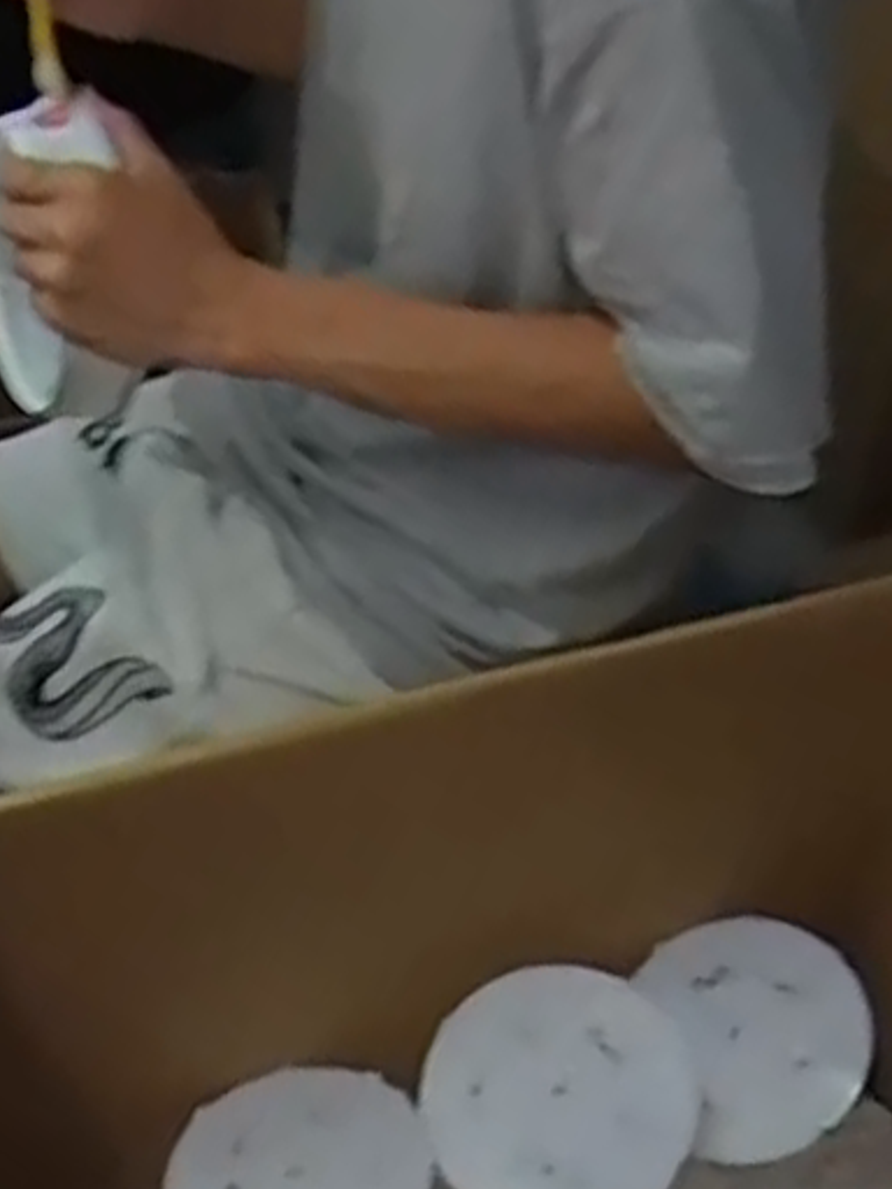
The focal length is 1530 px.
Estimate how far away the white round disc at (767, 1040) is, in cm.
80.6
